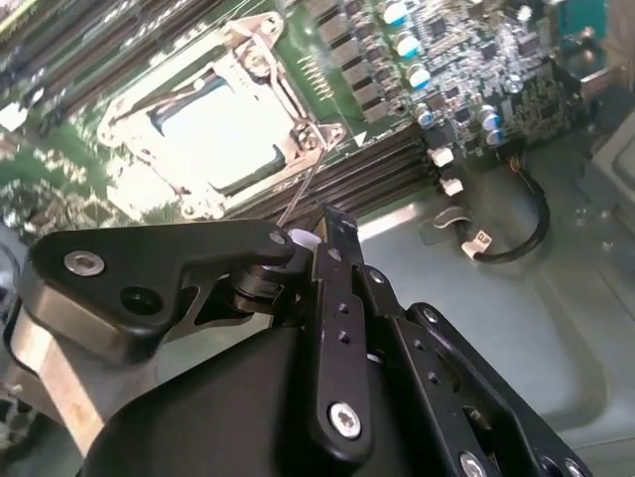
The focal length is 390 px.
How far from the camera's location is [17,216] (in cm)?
21.7

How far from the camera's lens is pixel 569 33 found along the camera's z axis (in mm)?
162

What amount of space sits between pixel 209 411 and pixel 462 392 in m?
0.066

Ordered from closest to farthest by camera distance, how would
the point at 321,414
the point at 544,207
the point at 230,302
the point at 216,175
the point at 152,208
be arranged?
the point at 321,414, the point at 230,302, the point at 544,207, the point at 216,175, the point at 152,208

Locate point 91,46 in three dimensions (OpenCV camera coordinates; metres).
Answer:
(-0.090, -0.077, 0.156)

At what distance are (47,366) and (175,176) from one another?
0.145 m

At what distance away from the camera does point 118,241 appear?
7.7cm

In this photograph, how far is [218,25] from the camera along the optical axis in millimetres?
155

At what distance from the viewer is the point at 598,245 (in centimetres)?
15.8

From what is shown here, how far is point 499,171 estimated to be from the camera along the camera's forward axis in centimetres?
20.6

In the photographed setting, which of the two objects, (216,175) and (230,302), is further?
(216,175)

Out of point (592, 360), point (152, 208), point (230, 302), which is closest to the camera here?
point (230, 302)

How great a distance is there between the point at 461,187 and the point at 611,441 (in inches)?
4.66

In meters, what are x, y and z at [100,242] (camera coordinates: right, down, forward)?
(-0.041, 0.001, 0.074)

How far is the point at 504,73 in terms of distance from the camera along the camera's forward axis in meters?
0.176

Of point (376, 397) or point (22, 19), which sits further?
point (22, 19)

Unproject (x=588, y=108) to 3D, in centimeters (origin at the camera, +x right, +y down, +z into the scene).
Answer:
(13.3, -6.3, 19.0)

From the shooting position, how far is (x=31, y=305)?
0.063 meters

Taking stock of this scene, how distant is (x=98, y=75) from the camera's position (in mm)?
165

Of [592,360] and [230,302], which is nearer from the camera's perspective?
[230,302]

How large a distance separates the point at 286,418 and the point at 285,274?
0.046 metres

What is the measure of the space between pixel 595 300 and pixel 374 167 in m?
0.111

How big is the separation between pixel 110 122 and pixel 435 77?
0.150 m
